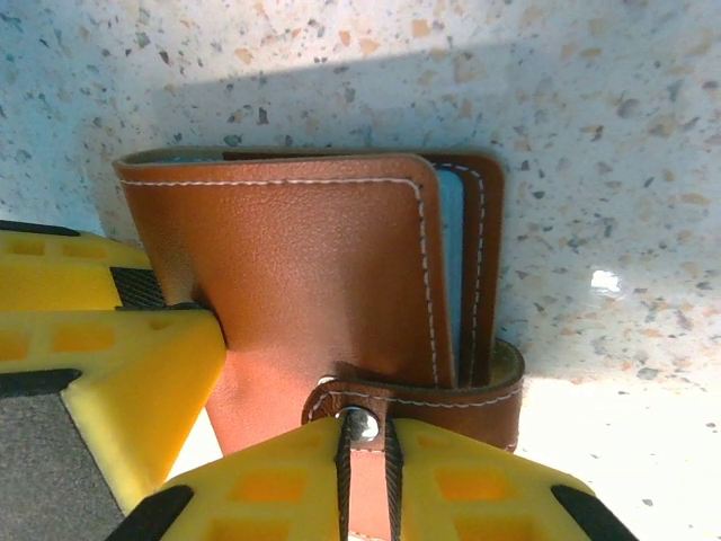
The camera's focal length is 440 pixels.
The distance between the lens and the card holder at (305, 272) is 83 mm.
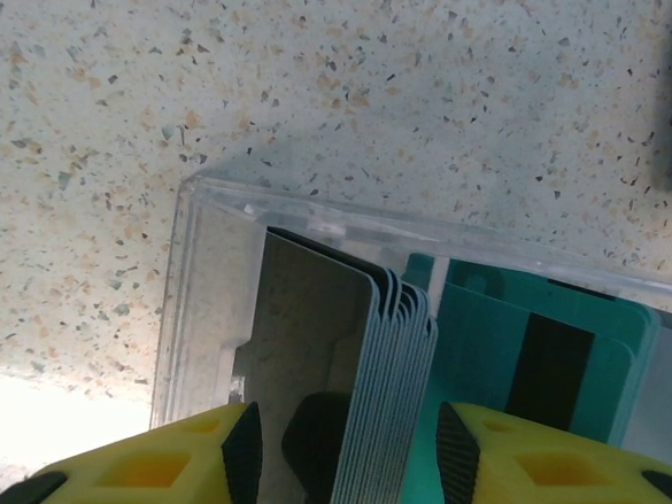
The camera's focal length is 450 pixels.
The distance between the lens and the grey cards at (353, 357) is 77 mm.
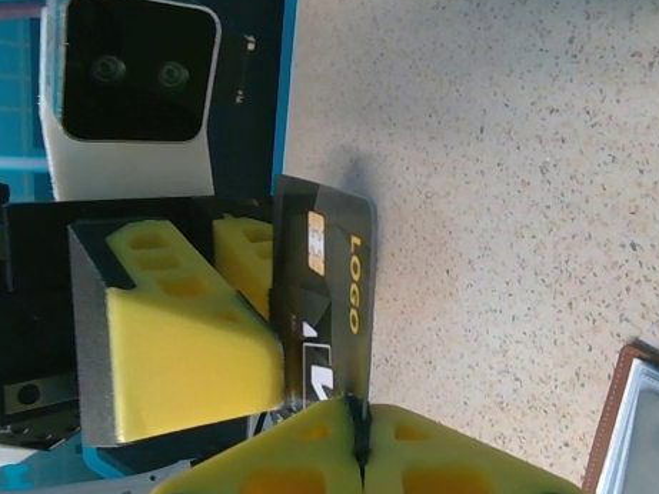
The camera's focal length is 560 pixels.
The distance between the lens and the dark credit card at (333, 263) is 103 mm.
